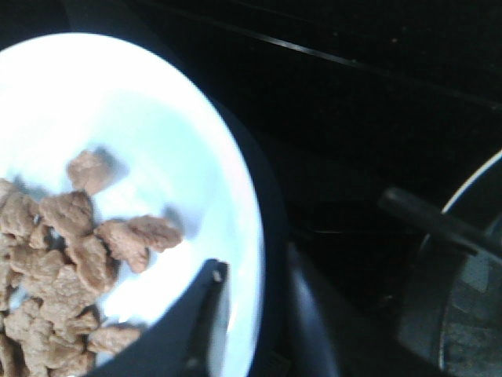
> Compute the up-down displacement of the meat seen at (89,173) from the gripper's pointing axis in the gripper frame. Measure in inches.
up: 0.6
> How far forward, along the gripper's axis, is the meat seen at (89,173) from the tips of the jaws, in inches? Digits only.
2.3
> I need to center on the meat seen at (89,173). Shift left or right?
left
